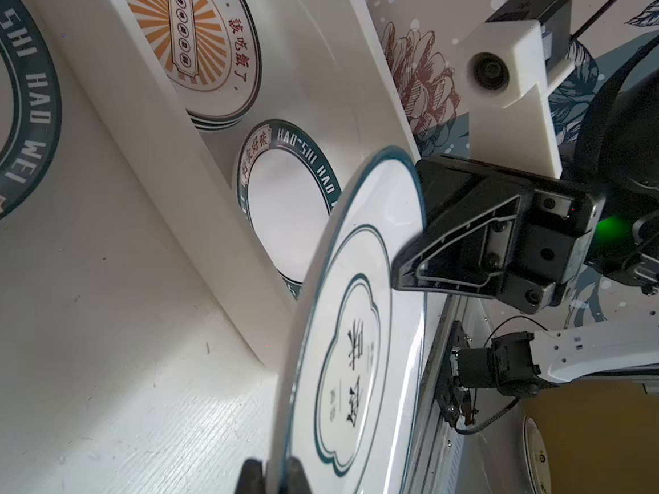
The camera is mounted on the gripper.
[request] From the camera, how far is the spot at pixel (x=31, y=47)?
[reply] 207 millimeters
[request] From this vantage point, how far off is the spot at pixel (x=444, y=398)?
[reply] 655 millimeters
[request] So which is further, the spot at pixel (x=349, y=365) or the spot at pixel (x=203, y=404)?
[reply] The spot at pixel (x=203, y=404)
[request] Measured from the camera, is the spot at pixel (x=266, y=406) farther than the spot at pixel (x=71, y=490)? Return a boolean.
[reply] True
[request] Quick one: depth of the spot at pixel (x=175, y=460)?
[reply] 247 millimeters
